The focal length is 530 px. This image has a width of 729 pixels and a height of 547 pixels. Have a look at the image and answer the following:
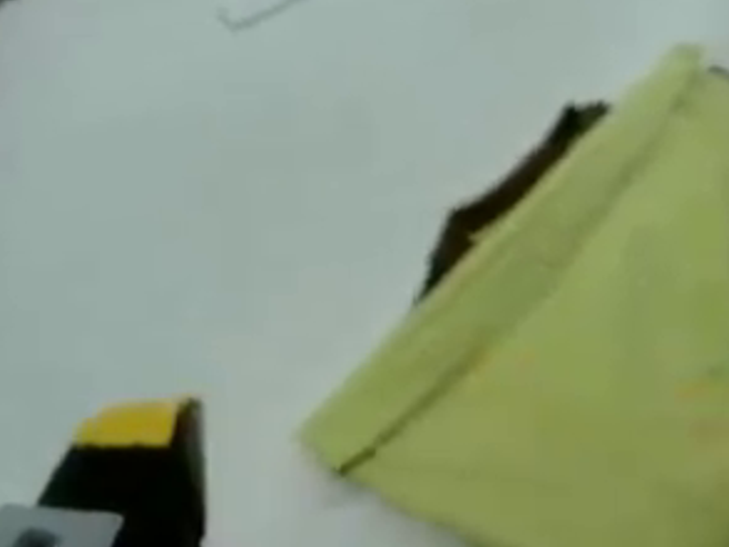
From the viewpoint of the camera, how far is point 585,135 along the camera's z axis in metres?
0.290

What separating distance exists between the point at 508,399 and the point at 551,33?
1.007 feet

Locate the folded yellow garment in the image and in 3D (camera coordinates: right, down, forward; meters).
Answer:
(618, 324), at (0.119, 0.027, 0.232)

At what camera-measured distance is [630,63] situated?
1.132 ft

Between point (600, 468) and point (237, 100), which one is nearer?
point (600, 468)

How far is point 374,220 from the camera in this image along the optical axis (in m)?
0.307

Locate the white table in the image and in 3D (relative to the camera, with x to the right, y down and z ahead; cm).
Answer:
(83, 150), at (-24.6, -9.2, 40.1)

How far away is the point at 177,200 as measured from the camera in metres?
0.346

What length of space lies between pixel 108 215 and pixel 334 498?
252 millimetres

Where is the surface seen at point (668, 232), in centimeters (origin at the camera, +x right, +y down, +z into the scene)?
(16.3, -1.8, 25.2)

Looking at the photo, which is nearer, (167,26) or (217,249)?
(217,249)

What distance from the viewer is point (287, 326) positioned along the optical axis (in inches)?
11.01

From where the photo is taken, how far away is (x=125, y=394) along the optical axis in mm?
274

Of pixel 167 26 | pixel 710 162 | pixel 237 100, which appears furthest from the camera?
pixel 167 26

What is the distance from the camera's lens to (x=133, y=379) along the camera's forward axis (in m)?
0.279

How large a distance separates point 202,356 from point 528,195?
197 millimetres

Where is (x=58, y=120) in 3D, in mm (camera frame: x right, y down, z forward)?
(-304, -129, 436)

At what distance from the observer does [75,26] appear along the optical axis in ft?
1.816

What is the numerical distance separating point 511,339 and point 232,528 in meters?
0.162

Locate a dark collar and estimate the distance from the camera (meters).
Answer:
[506,180], 0.284 meters
